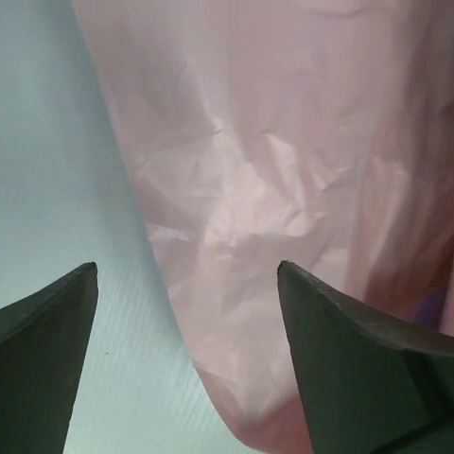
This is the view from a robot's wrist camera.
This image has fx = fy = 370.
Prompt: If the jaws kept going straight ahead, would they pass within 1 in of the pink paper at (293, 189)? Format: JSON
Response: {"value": false}

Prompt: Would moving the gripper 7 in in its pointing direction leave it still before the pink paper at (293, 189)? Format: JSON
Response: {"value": false}

